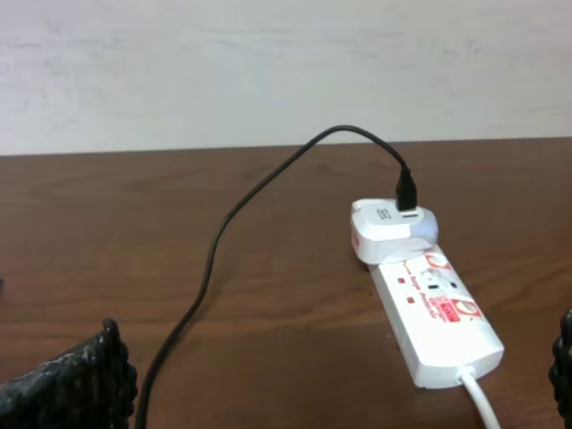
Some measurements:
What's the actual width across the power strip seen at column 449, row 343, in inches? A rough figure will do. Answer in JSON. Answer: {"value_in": 3}
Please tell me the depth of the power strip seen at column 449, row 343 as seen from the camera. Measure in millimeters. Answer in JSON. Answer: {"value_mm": 287}
